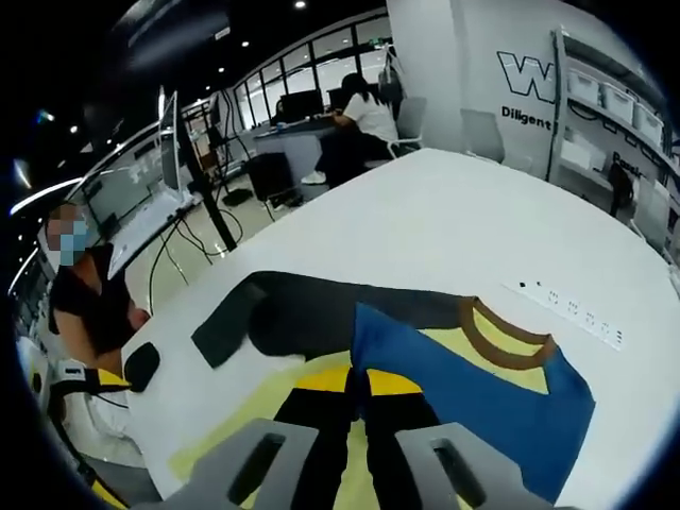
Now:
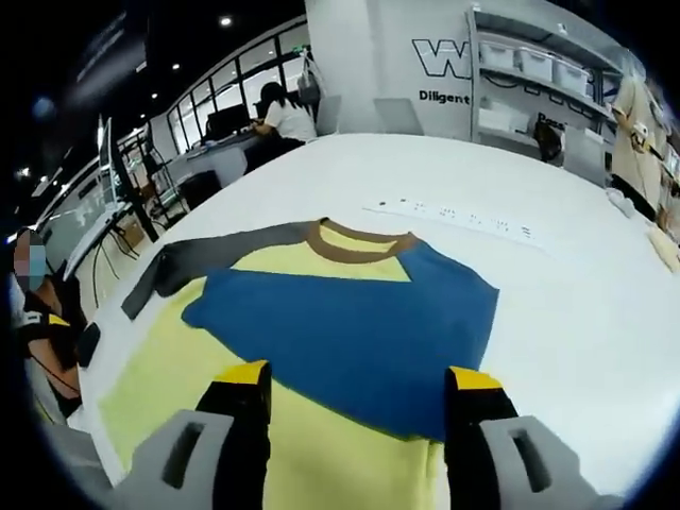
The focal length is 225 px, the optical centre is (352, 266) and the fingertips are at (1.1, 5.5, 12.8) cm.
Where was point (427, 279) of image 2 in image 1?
[559, 394]
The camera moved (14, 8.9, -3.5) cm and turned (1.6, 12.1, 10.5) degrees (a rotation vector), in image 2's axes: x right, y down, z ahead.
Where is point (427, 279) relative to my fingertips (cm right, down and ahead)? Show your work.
Match in image 1: (559, 394)
Lens distortion: too large to triangulate
Depth ~ 21.0 cm
Right of the camera ~ 7.3 cm
Down from the camera ~ 1.3 cm
From the fingertips = (right, down, depth) - fingertips = (7.3, 1.3, 21.0) - (1.1, 5.5, 12.8) = (6.2, -4.2, 8.2) cm
Between the fingers? no
